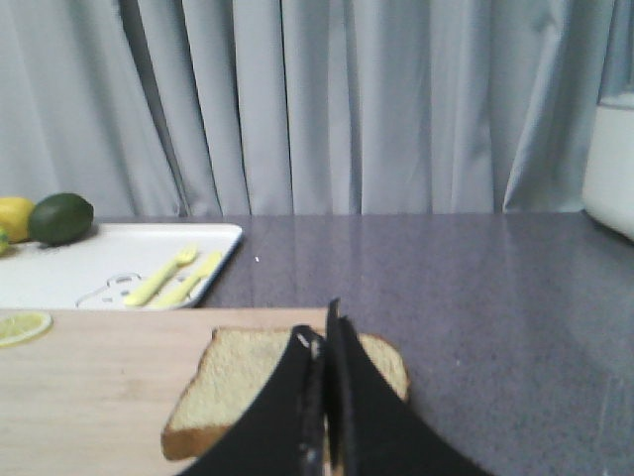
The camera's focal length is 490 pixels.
So how far away from us is the surface at (95,50) in this picture, in centimetres? No need to be exact. Digits only.
74
Is the surface at (116,433) set back farther from the camera than the surface at (29,308)? Return a boolean.
false
As seen in the photo, which lies farther from the camera: the surface at (225,352) or the surface at (158,335)?
surface at (158,335)
